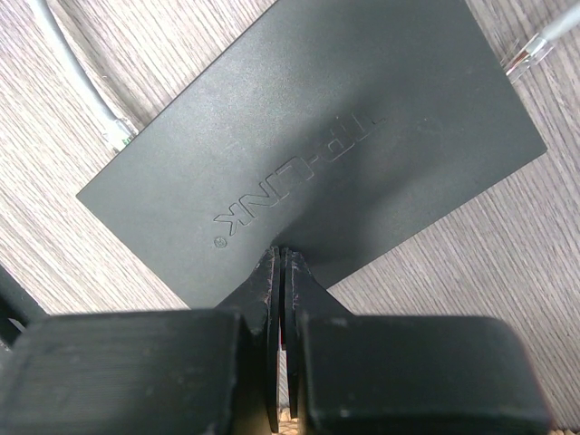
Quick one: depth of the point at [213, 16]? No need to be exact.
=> Around 147 mm.
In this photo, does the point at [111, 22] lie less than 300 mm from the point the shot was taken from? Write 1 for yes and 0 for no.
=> 1
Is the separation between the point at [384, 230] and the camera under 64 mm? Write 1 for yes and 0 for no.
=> 0
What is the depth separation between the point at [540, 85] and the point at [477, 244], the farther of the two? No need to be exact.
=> Around 26 mm.
